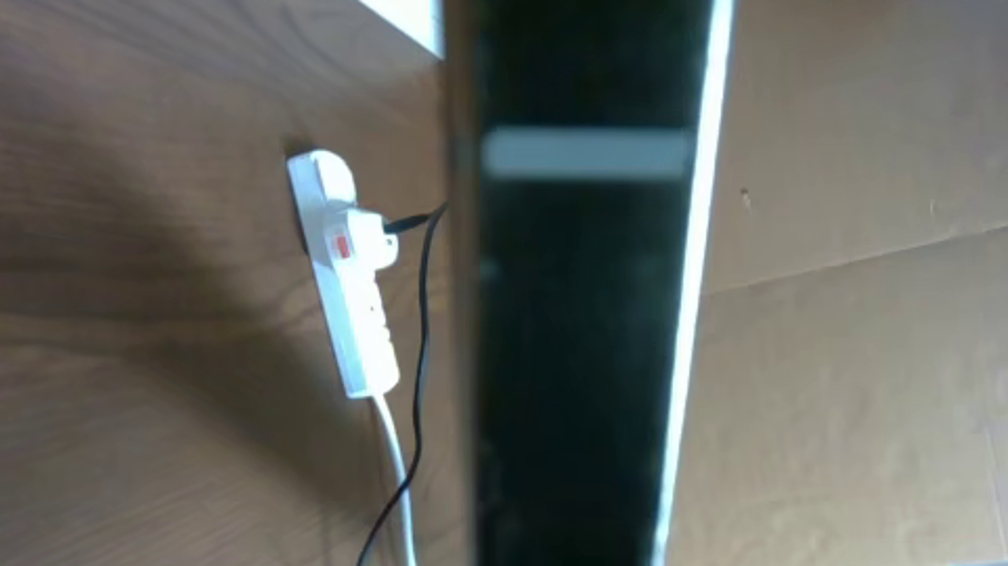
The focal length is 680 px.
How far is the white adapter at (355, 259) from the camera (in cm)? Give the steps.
Physical size ≈ 20.7 cm
Opposite edges: (328, 151), (389, 389)
Apparent size = √((389 - 328)² + (389 - 151)²) = 246 px
Distance from the camera = focal length · physical size / apparent size = 680 · 20.7 / 246 = 57.2 cm
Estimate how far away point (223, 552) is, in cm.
40.8
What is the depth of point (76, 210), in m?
0.360
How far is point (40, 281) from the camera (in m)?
0.333
